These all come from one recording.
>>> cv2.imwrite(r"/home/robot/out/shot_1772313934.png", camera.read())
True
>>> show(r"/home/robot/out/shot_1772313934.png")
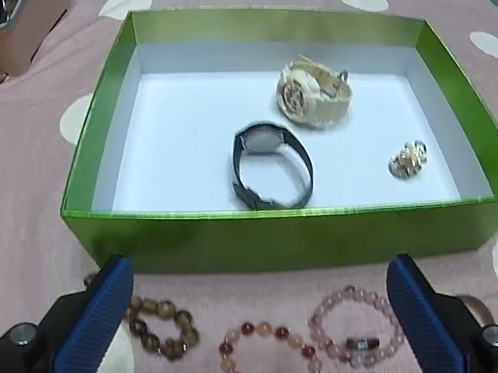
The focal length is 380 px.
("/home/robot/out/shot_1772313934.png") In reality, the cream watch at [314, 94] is 6.3 centimetres wide.
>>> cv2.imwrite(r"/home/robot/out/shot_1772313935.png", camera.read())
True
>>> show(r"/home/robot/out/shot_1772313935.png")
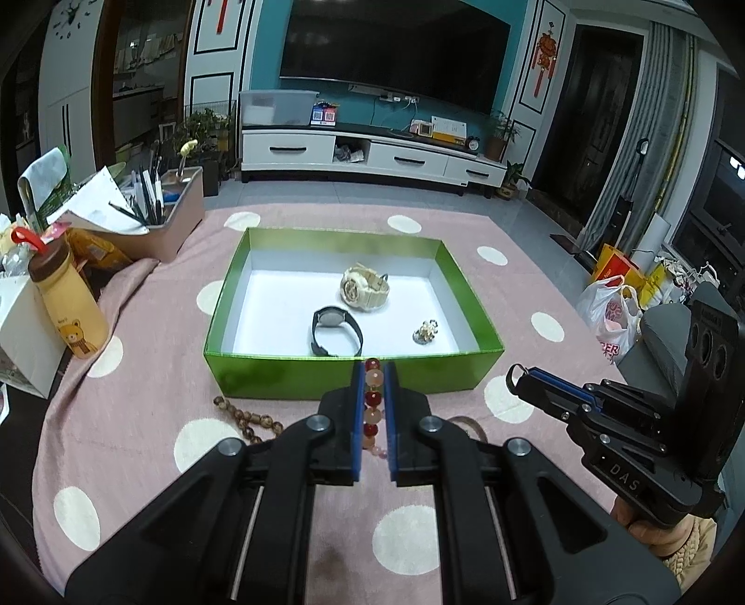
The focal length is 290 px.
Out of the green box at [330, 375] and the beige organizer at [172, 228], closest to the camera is the green box.
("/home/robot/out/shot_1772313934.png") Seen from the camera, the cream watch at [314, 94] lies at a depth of 29.3 centimetres.
